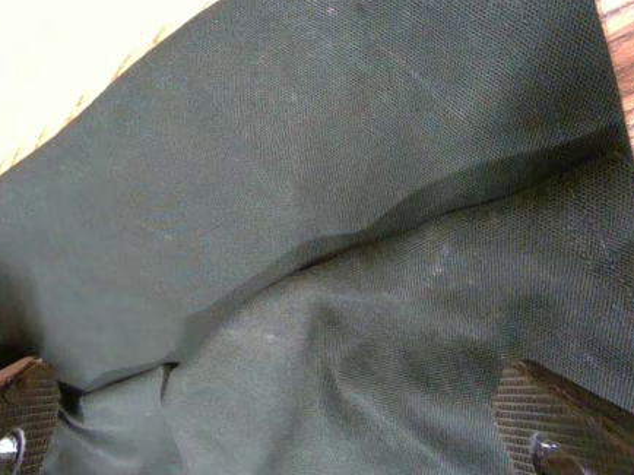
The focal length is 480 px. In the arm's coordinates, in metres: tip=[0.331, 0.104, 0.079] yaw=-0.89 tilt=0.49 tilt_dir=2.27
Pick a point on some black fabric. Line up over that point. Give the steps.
Black fabric: pixel (327, 221)
Spot straight below the gripper: (396, 215)
Offset right in the image ~ -0.025 m
Offset up in the image ~ -0.008 m
Image right, in the arm's axes = (cos(yaw), sin(yaw)) = (cos(-0.89), sin(-0.89)) = (0.629, -0.777)
Image up, in the arm's axes = (-sin(yaw), cos(yaw)) = (0.777, 0.629)
Move = offset right * image right + offset up * image up = -0.025 * (0.629, -0.777) + (-0.008) * (0.777, 0.629) = (-0.022, 0.014) m
Target = tip + move = (0.331, 0.104) + (-0.022, 0.014) = (0.309, 0.118) m
Length of the move = sqrt((-0.022)**2 + 0.014**2) = 0.026 m
Lined up before the move (within 0.02 m)? 0.026 >= 0.02, so no
